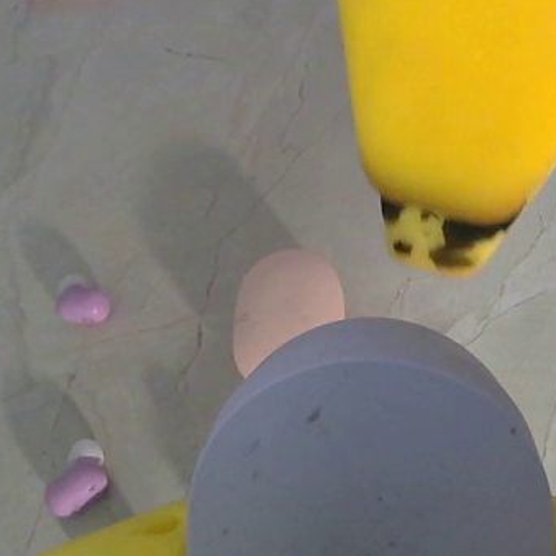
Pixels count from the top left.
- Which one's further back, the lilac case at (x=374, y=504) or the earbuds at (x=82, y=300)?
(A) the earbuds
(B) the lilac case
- A
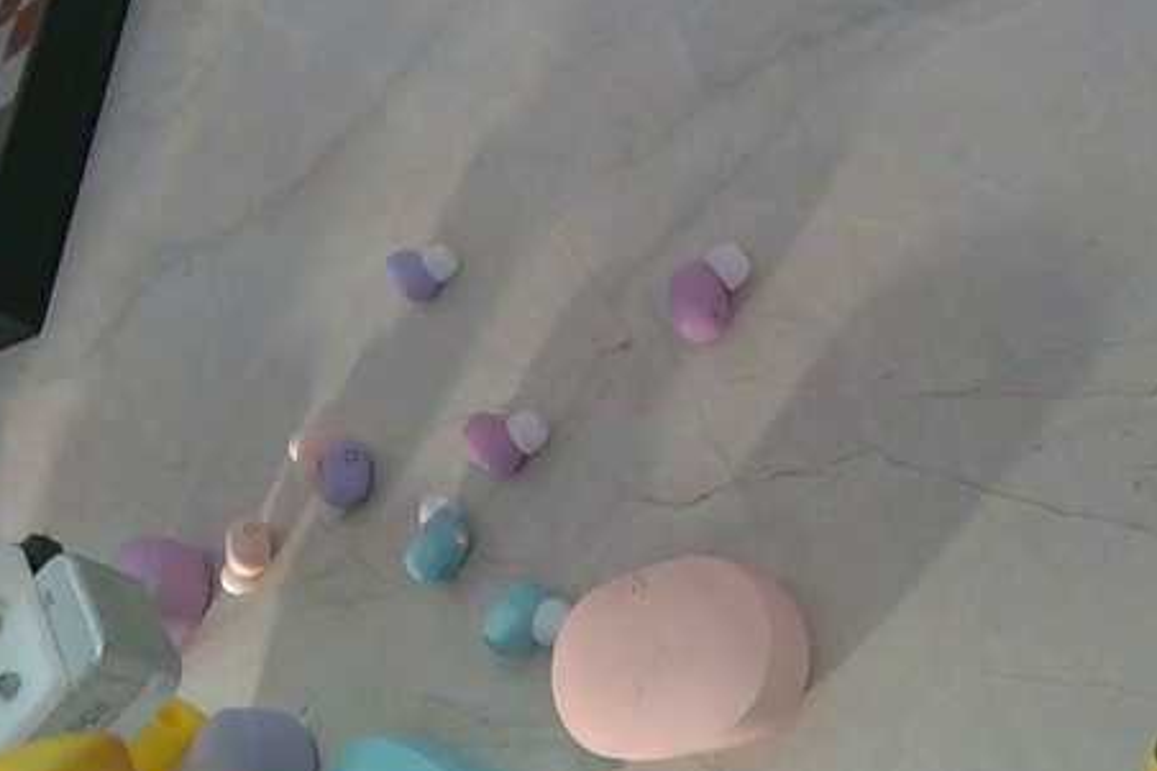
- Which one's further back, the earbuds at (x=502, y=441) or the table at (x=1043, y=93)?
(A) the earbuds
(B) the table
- A
